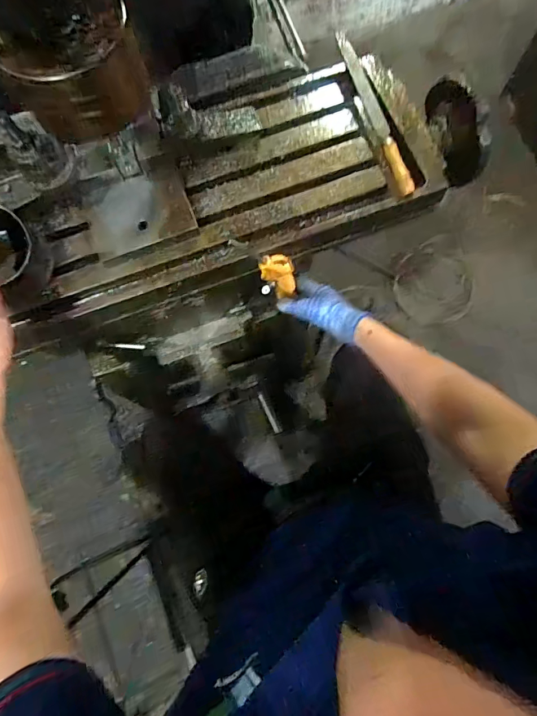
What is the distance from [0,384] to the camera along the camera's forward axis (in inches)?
15.74

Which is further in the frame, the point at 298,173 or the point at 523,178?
the point at 523,178

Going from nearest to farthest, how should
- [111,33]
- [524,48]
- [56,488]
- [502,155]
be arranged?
1. [111,33]
2. [56,488]
3. [524,48]
4. [502,155]

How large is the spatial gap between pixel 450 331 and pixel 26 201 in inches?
56.40

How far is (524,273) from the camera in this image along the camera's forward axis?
4.782ft

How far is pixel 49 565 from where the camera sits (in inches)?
49.74

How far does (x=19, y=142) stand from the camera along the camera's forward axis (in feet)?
1.499

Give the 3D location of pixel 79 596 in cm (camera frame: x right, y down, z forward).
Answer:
(-52.3, 66.0, 114.3)

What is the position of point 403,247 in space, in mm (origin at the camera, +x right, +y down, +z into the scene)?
(466, -380, 1427)

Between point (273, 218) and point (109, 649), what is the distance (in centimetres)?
123.7

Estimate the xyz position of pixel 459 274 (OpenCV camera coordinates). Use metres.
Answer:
(0.668, -0.293, 1.448)

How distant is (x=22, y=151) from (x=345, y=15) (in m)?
1.751

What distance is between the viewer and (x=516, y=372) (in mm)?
1614

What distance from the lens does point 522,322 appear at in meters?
1.541

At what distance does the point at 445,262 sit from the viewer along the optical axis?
1433mm

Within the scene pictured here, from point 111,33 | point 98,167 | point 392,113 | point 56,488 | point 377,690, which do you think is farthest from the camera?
point 56,488

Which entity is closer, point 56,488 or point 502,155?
point 56,488

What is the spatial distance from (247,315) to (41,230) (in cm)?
31.4

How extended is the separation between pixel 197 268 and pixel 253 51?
313 millimetres

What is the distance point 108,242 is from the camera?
1.728 ft

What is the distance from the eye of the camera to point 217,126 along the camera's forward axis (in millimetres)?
532

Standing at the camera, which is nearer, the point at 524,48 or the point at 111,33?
the point at 111,33

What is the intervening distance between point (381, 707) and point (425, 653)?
0.107 feet
